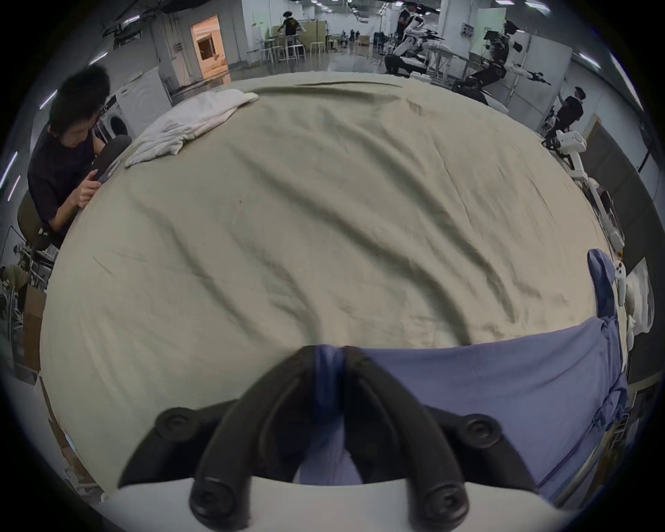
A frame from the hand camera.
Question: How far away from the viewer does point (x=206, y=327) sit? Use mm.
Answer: Roughly 115 mm.

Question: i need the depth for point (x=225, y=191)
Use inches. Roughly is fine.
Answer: It's 7 in away.

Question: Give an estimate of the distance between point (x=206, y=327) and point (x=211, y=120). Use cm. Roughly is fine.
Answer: They're about 35 cm apart.

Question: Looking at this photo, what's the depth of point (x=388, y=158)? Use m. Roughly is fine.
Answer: About 0.18 m from the camera.

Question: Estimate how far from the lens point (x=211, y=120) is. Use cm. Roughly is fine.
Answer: It's 24 cm away.

